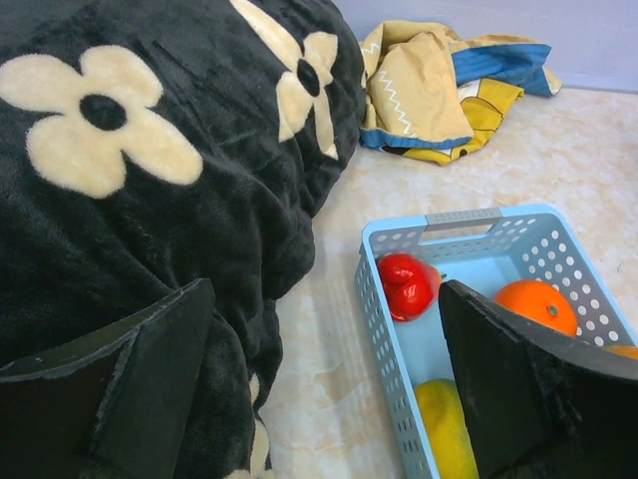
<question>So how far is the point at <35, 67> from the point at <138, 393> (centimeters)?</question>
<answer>Roughly 21.0 cm.</answer>
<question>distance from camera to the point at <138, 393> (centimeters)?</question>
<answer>Around 9.2 cm.</answer>
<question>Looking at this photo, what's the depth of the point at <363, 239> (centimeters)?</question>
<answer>Looks like 33.6 cm.</answer>
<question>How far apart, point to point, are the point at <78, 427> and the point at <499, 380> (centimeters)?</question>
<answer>I get 9.3 cm.</answer>
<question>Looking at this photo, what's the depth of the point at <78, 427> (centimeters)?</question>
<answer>Depth: 7.0 cm.</answer>
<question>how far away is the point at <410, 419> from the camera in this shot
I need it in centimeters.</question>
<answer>It's 27.9 cm away.</answer>
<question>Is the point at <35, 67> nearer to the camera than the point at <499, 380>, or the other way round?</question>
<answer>The point at <499, 380> is closer.</answer>
